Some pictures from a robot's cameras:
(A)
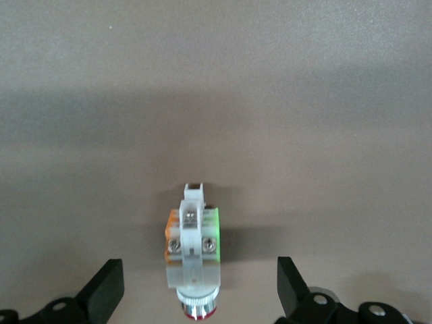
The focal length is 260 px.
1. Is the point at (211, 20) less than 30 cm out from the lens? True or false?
True
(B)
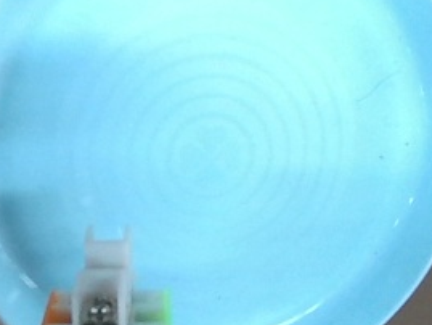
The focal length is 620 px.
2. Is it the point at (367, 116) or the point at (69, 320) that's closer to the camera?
point at (69, 320)
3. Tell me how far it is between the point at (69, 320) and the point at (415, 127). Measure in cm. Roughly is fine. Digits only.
16
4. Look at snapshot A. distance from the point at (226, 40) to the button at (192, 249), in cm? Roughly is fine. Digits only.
11
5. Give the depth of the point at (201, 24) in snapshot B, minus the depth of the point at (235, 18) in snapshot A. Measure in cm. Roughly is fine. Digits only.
8
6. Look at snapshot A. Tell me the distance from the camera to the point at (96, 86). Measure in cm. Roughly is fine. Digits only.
14
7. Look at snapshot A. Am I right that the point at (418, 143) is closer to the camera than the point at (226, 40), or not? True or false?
False
